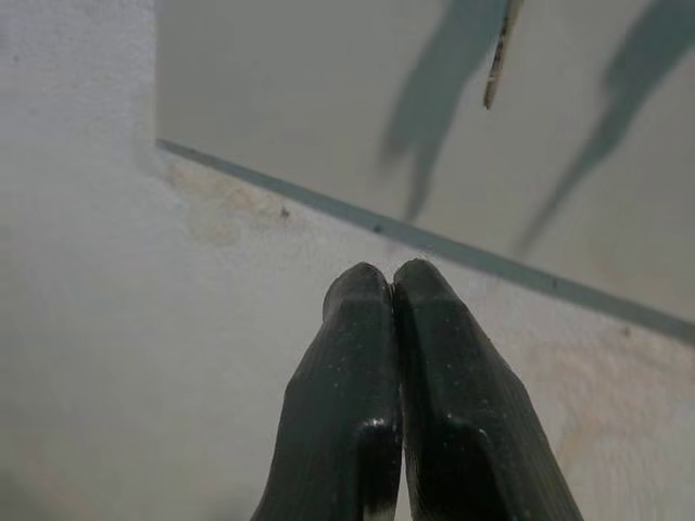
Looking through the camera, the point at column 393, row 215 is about 18.6 cm away.
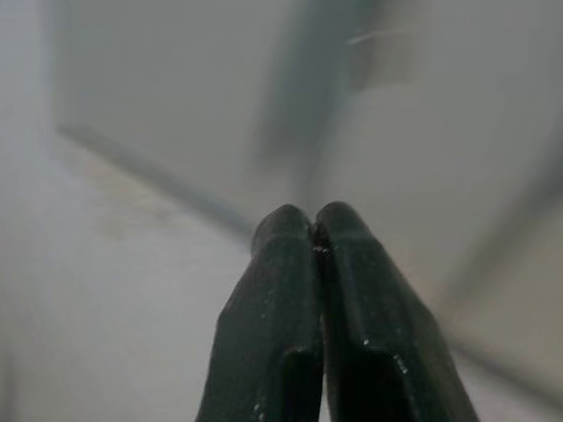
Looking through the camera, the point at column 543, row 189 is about 12.0 cm away.
